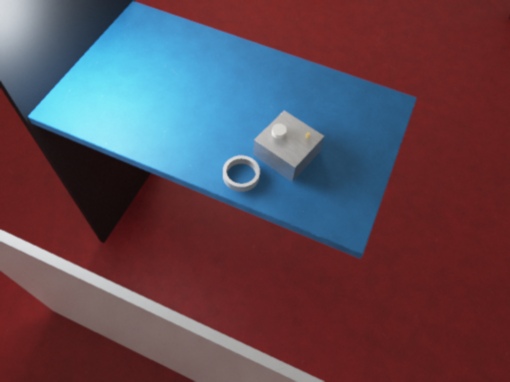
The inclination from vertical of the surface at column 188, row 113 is 90 degrees.
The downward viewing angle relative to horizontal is 60 degrees.
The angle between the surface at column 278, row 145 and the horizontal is 0 degrees.
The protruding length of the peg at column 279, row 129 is 15 millimetres.
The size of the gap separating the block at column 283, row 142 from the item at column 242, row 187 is 24 millimetres.
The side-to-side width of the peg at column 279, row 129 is 36 millimetres.
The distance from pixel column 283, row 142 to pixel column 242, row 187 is 152 millimetres.
